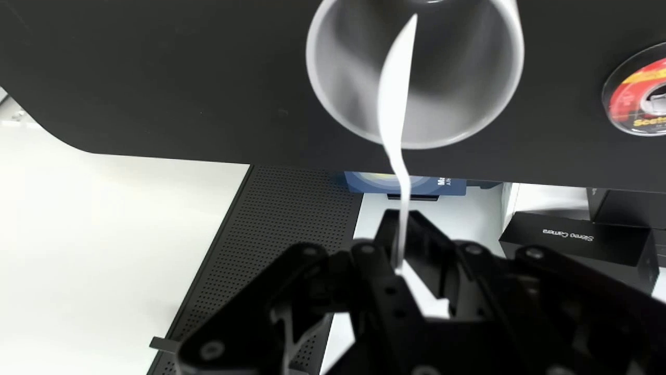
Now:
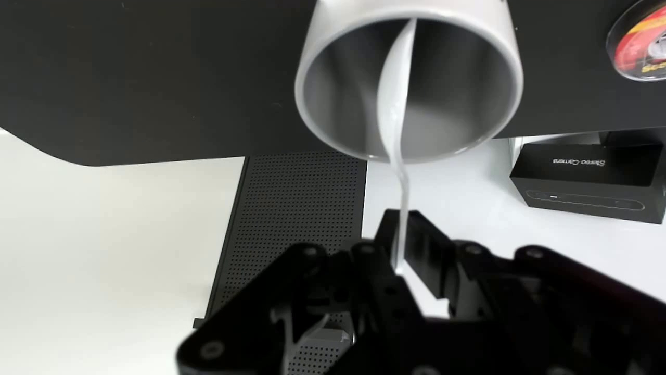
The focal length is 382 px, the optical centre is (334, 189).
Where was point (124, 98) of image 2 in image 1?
[138, 82]
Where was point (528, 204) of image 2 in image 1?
hidden
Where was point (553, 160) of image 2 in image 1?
[543, 230]
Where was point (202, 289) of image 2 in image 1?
[168, 311]
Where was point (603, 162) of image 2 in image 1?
[592, 238]
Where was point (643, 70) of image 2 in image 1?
[635, 123]
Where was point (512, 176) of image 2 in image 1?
[501, 240]
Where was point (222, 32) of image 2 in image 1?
[247, 28]
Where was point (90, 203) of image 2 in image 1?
[76, 202]
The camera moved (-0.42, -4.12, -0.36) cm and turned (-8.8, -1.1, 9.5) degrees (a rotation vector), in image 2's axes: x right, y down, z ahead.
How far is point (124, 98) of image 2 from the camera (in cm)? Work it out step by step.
In image 1: (138, 82)
Lens distortion: small
With the camera's turn undone = (138, 82) rotated by (8.8, 1.1, -9.5) degrees = (117, 53)
Parallax in y = 53 - 98 = -45 px
Pixels from centre = 53 - 189 = -136 px
Depth = (focal length * move down - pixels from centre * move ahead) / parallax = (382 * (-4.12) - (-136) * (-0.36)) / (-45) = (-1573.84 - 48.96) / (-45) = -1622.8 / (-45) = 36.1 cm
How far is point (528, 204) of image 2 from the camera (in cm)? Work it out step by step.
In image 1: hidden, so can't triangulate
Depth ≈ 74.6 cm
